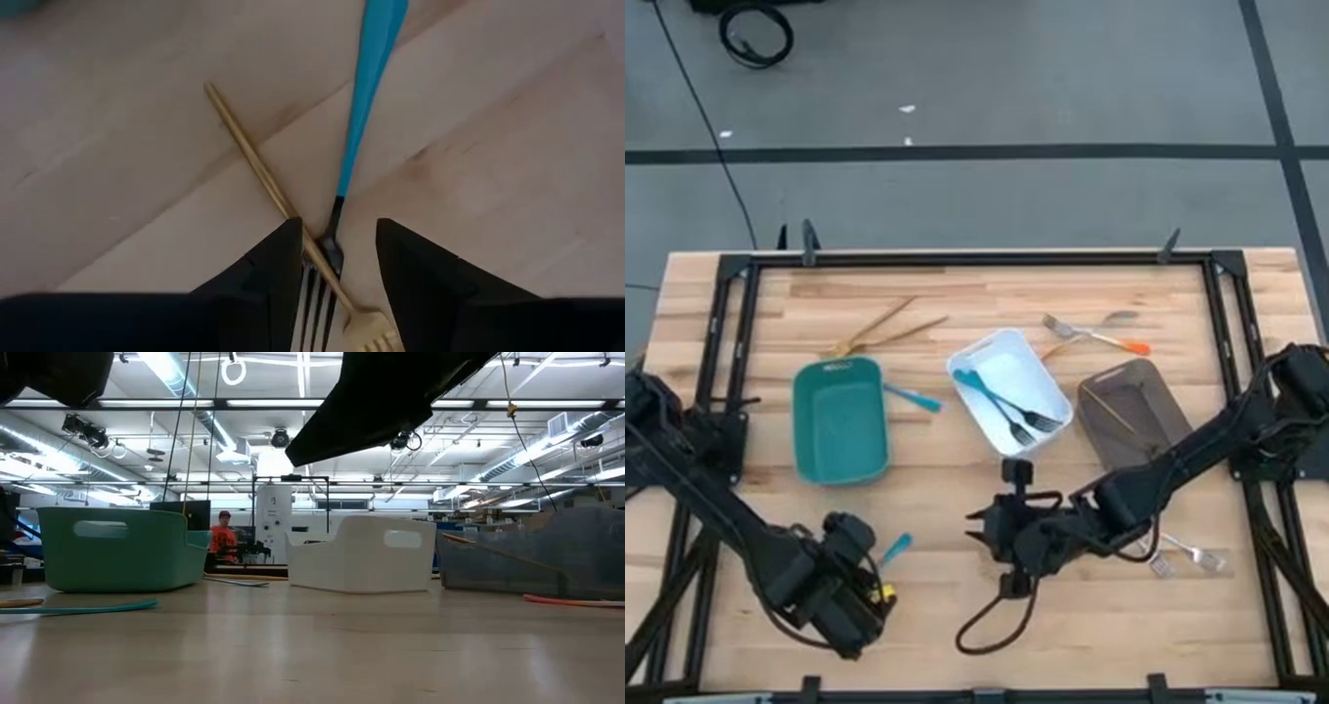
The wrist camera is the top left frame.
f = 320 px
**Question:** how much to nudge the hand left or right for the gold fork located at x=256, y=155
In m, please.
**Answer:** 0.038 to the left

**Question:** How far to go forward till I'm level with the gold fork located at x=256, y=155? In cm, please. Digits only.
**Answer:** 4.8

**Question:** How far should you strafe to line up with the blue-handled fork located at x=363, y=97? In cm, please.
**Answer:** 1.3 to the right

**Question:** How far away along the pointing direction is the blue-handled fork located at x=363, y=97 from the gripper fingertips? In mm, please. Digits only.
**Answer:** 55

